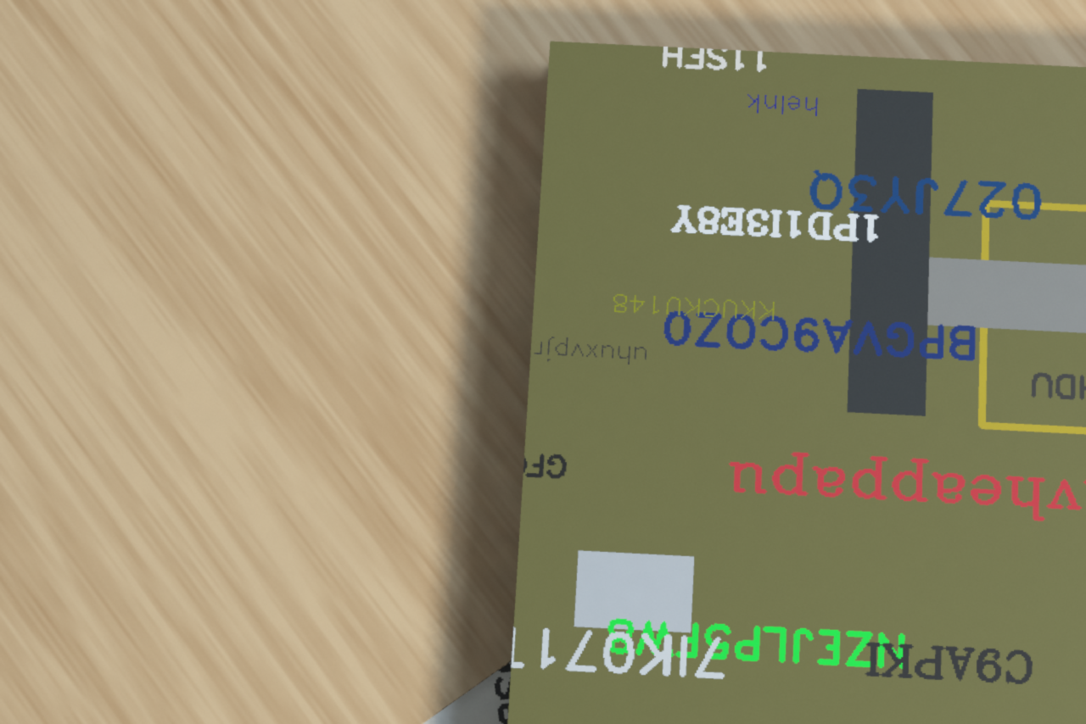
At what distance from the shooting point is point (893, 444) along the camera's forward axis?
0.752 metres

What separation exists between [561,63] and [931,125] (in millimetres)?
75

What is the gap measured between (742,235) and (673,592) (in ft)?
0.246

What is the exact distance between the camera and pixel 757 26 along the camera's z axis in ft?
2.612

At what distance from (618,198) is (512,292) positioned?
0.029m

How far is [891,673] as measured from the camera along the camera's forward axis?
73.5 cm

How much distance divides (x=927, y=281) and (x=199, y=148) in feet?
0.491

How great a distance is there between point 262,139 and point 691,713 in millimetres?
151

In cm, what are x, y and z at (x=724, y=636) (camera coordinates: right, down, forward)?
(3.5, 5.2, 73.8)

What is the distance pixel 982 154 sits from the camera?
0.773 meters

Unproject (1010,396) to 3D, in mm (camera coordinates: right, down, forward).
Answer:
(91, 7, 755)

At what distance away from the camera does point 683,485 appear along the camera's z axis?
29.49 inches

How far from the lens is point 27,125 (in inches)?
31.09

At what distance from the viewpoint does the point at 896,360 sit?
2.485 feet

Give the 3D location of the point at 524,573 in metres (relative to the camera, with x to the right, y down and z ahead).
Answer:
(-0.003, 0.040, 0.743)

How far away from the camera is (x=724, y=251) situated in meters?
0.766

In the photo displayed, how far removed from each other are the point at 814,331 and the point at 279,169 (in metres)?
0.114

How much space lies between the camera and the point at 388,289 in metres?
0.776
